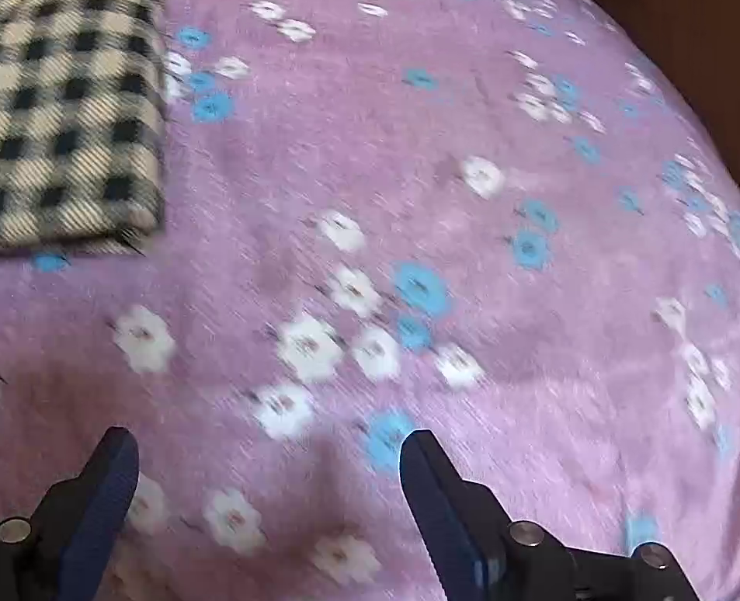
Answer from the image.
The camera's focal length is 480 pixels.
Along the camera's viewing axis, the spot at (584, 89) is 14 inches out.
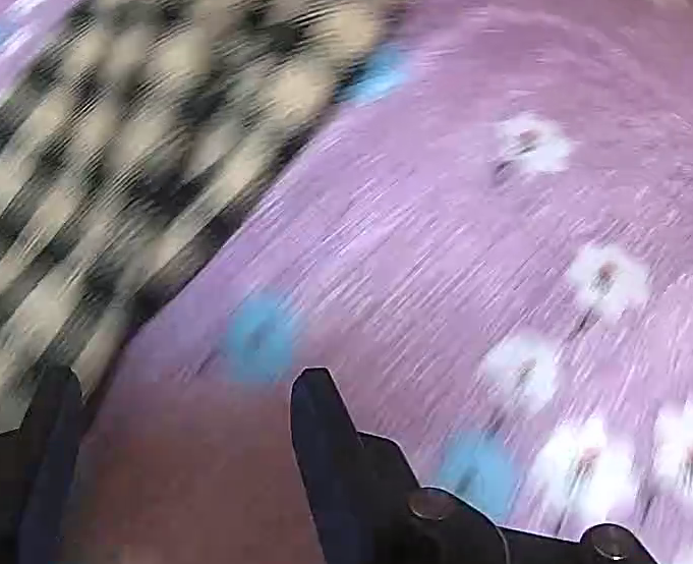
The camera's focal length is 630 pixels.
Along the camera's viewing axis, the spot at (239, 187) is 7 inches out.
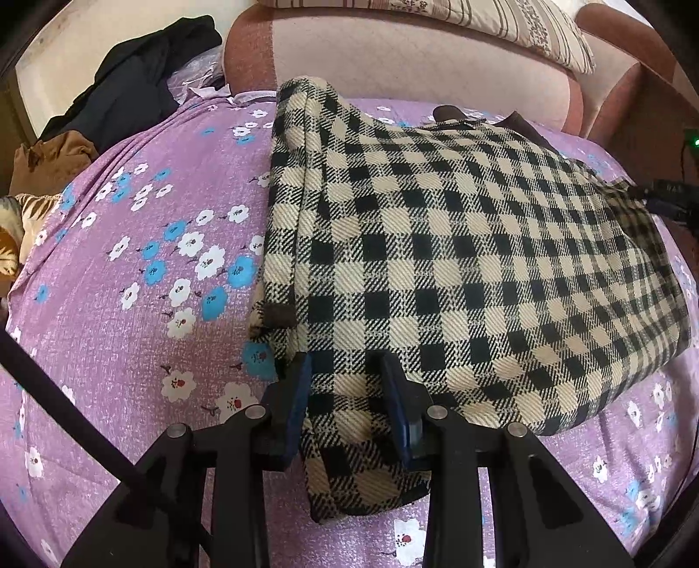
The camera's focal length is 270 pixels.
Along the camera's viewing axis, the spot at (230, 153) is 10 inches out.
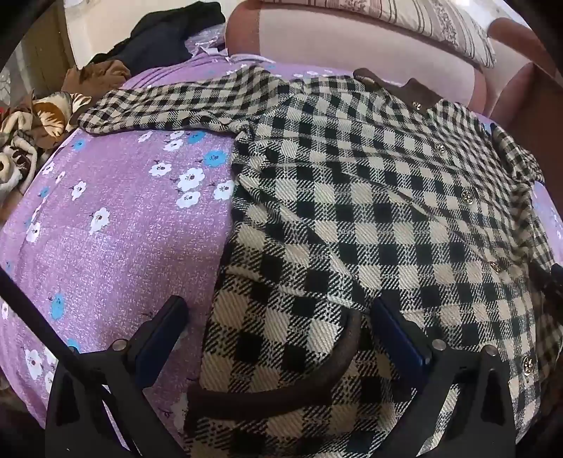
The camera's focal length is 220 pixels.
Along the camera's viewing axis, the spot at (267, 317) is 4 inches out.
